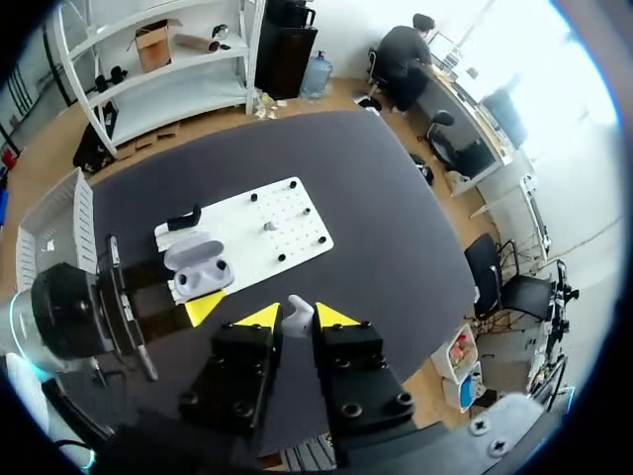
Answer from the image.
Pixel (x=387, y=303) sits 0.37 meters from the camera.
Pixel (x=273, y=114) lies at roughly 1.47 meters from the camera.
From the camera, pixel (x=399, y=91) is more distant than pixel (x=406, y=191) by 1.08 meters.
